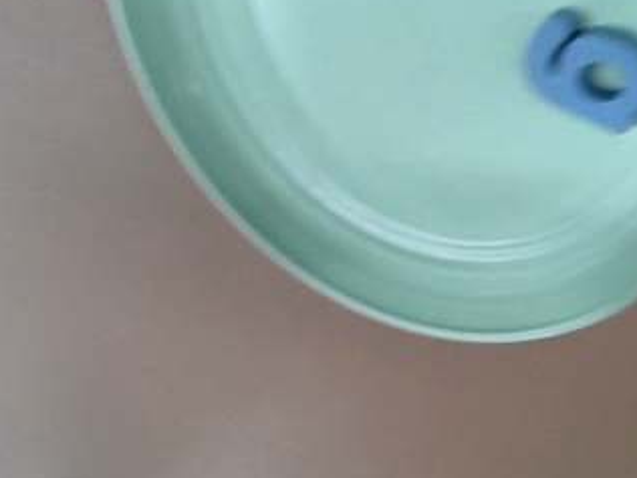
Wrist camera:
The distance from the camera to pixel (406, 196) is 0.261 m.
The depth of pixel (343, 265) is 0.277 m.
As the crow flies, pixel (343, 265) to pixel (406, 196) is 0.035 m.
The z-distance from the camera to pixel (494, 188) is 0.237 m.
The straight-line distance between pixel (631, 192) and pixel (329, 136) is 0.104 m.
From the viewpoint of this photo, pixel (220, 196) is 0.283 m away.
